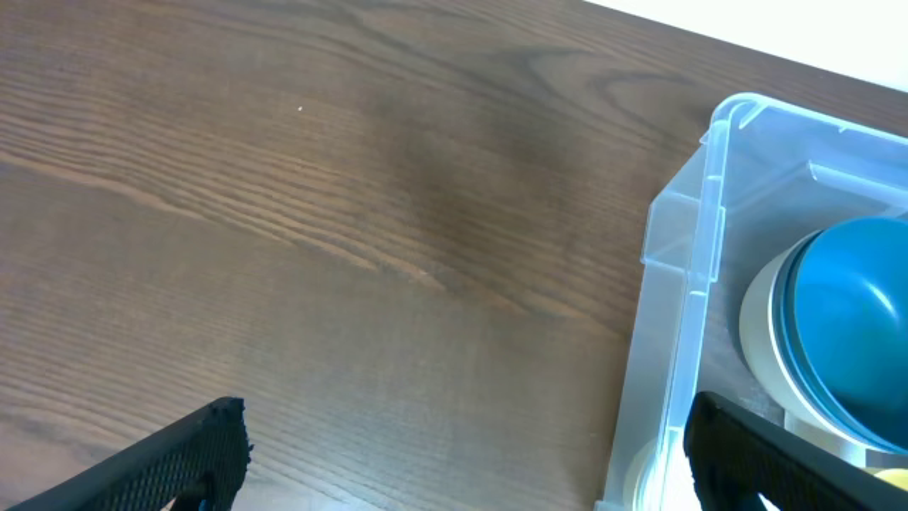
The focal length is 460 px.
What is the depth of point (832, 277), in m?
0.379
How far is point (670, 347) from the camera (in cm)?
27.1
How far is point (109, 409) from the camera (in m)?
0.350
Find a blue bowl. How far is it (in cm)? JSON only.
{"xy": [843, 314], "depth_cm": 38.0}
